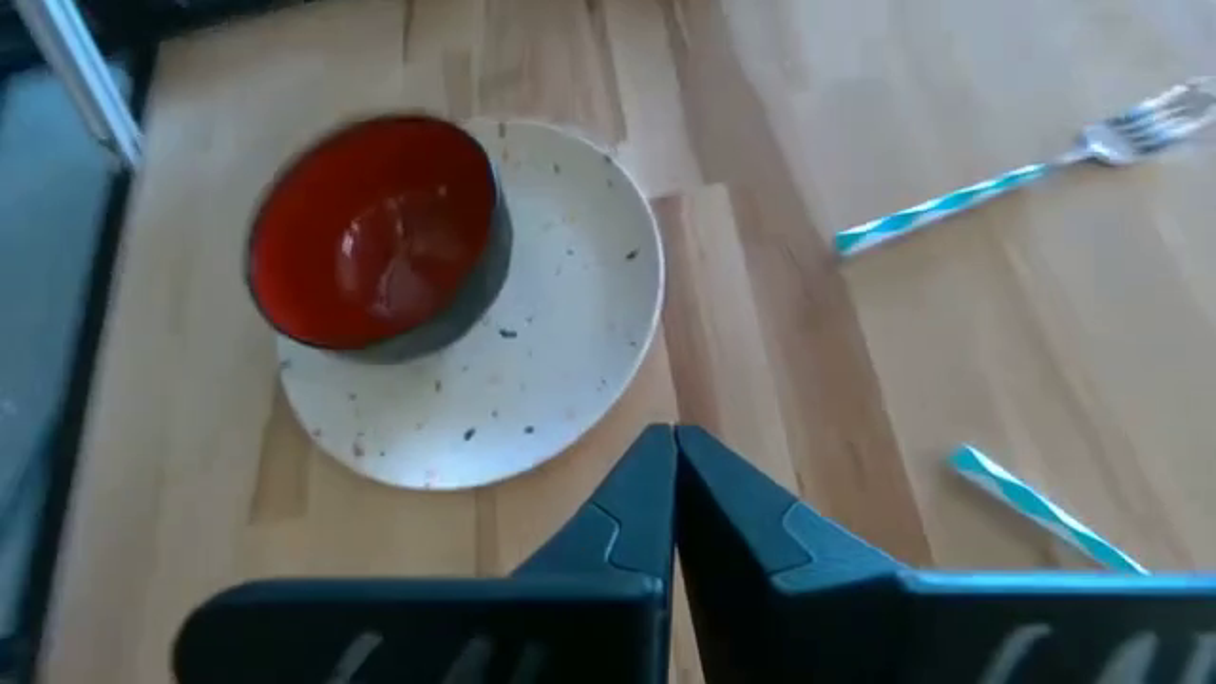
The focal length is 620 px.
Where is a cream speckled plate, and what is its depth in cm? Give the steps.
Pixel: (445, 420)
Edge pixels: (358, 471), (621, 171)
Size in pixels = √((621 - 358)² + (471 - 171)²) = 399 px
True size ≈ 19.9 cm
Distance = focal length · true size / size in pixels = 620 · 19.9 / 399 = 30.9 cm
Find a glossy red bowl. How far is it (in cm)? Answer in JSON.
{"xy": [377, 257], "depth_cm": 29.7}
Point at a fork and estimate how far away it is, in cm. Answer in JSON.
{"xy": [1116, 141], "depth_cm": 28.4}
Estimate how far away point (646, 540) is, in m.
0.07
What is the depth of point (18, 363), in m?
0.36
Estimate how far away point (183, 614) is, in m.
0.28
